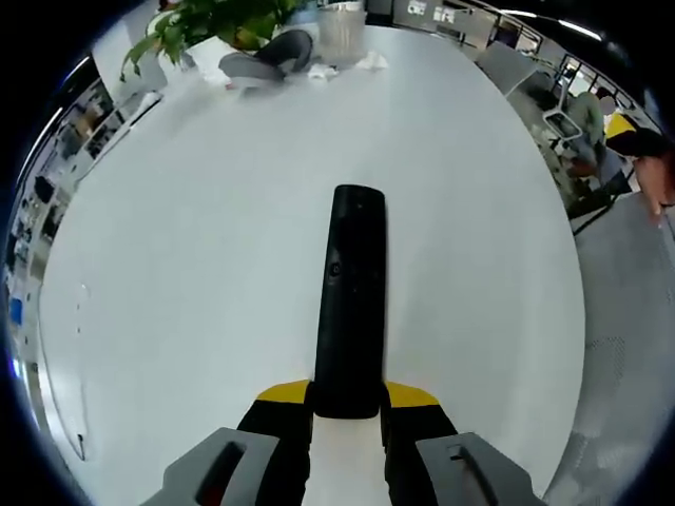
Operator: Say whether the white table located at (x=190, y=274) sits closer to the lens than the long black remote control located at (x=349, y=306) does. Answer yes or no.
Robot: no
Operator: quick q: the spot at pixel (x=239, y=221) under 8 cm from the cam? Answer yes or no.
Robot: no
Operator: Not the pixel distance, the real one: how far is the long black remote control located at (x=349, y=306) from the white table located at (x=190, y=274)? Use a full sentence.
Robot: A straight line from the long black remote control located at (x=349, y=306) to the white table located at (x=190, y=274) would be 131 mm long.
